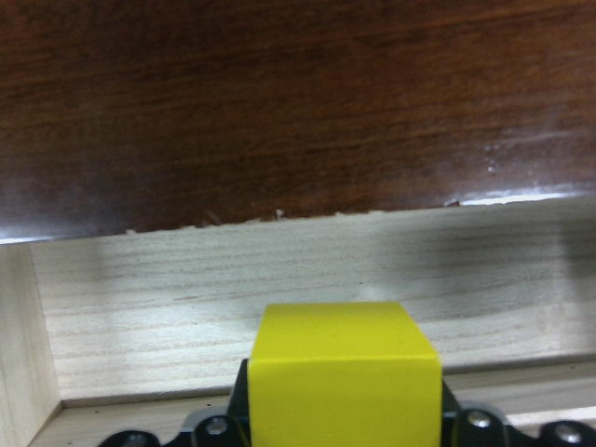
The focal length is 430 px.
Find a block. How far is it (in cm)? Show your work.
Location: (345, 374)
Edges: (248, 374), (440, 374)
Apparent size = 440 - 248 = 192 px
Physical size ≈ 5.5 cm
Depth = focal length * physical size / apparent size = 430 * 5.5 / 192 = 12.3 cm
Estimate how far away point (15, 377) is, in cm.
20.2
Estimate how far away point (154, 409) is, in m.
0.229
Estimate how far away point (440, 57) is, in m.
0.126
